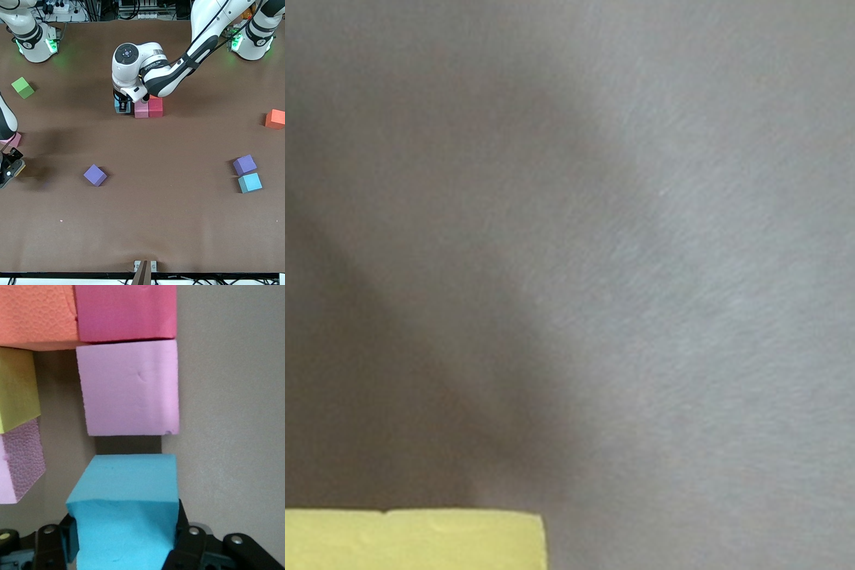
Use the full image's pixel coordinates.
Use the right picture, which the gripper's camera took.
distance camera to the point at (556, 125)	177 mm
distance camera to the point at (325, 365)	180 mm
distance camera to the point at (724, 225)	184 mm
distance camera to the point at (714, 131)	180 mm
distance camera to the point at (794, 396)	191 mm
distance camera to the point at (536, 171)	178 mm
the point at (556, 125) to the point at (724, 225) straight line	41 mm
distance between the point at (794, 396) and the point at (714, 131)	59 mm
